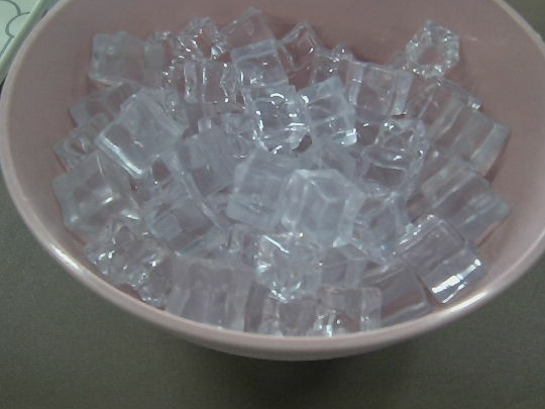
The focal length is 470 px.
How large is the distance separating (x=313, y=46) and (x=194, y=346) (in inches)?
6.19

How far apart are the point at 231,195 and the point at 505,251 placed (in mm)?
102

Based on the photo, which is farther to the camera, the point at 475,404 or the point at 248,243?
the point at 475,404

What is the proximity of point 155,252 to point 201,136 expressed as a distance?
0.052 m

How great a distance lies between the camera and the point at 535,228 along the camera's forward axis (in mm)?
149

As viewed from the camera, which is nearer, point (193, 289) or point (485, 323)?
point (193, 289)

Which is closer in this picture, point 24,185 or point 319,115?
point 24,185

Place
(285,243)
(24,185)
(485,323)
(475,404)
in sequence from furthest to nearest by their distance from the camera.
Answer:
(485,323) > (475,404) > (285,243) > (24,185)

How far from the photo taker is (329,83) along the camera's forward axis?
21.6 centimetres

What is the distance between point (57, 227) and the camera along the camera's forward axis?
0.149 metres

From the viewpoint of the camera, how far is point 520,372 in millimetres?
209

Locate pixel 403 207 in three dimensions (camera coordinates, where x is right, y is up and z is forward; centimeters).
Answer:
(5.2, -0.1, 18.6)

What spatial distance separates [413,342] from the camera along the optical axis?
216 millimetres

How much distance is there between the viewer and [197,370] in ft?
0.684

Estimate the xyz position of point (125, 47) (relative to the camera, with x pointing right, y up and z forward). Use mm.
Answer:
(-63, 67, 206)

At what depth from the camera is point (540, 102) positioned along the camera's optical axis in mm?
181

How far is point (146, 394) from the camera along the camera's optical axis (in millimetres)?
203

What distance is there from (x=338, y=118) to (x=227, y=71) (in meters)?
0.057

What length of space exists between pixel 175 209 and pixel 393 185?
90 millimetres

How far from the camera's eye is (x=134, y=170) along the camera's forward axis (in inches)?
7.16

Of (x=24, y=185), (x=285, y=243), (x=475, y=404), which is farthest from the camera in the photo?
(x=475, y=404)

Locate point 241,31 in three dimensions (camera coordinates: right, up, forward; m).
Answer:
(-0.015, 0.084, 0.233)

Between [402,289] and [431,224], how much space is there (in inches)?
1.03
